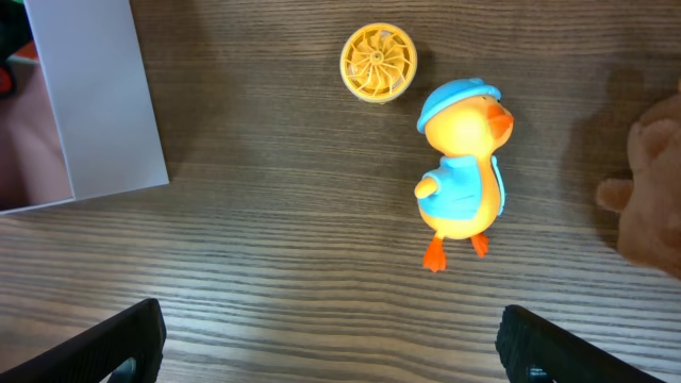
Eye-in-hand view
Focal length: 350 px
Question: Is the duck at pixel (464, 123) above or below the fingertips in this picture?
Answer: Above

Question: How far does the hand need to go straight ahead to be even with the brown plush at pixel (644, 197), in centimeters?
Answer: 11.7 cm

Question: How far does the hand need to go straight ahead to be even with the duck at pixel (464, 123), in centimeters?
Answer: 13.2 cm

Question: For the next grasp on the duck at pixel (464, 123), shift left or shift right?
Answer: Right

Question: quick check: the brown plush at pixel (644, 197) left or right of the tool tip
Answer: Right

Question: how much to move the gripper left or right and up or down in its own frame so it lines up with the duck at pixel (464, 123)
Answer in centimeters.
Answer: Right 7.5 cm, up 2.2 cm

